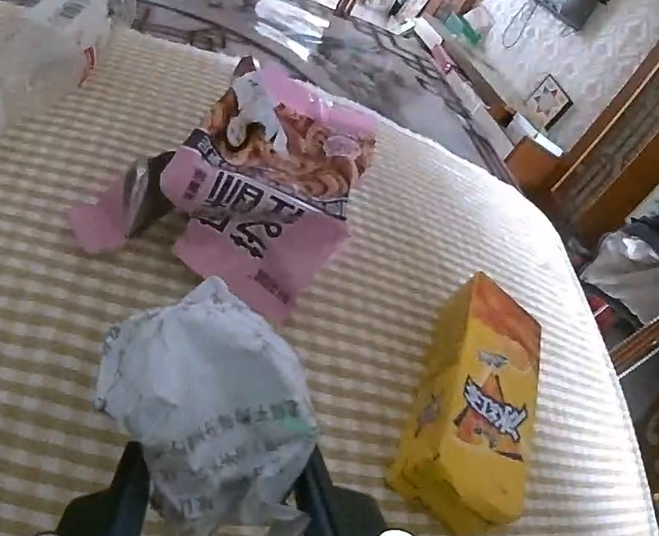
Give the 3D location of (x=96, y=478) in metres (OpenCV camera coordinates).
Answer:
(-0.077, 0.071, 0.136)

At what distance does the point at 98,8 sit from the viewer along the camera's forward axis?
248mm

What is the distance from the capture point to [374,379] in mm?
227

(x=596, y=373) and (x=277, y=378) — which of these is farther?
(x=596, y=373)

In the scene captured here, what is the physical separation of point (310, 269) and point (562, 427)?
0.213 meters

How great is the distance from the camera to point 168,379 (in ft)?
0.305

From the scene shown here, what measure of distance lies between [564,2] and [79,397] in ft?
11.819

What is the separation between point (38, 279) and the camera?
0.172 m

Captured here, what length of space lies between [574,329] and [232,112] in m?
0.335

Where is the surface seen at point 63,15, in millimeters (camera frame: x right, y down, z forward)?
(-149, -161, 229)

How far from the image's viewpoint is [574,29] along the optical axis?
260.1 cm

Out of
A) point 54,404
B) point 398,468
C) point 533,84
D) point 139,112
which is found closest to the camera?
point 54,404

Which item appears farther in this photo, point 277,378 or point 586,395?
point 586,395

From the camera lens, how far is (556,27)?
2.757 meters

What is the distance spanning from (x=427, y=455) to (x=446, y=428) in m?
0.014

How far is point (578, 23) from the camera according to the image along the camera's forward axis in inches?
99.75

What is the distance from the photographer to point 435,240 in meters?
0.339

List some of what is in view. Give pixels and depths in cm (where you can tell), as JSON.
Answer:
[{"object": "clear plastic bottle", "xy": [25, 73]}, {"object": "pink snack bag", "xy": [266, 196], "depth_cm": 18.5}, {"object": "yellow snack box", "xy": [474, 402], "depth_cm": 20.3}, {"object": "crumpled white paper wrapper", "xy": [207, 402], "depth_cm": 9.5}]
